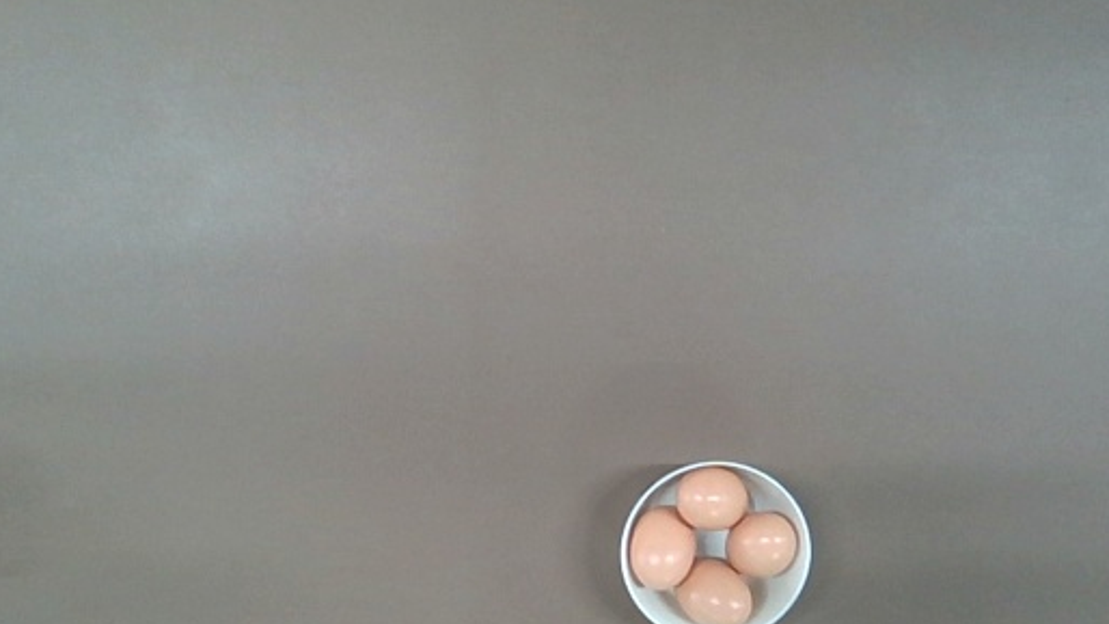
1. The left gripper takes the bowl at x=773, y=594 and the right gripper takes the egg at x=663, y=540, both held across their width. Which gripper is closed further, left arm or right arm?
right arm
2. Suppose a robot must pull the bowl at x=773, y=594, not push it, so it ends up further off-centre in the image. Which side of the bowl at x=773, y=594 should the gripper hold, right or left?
right
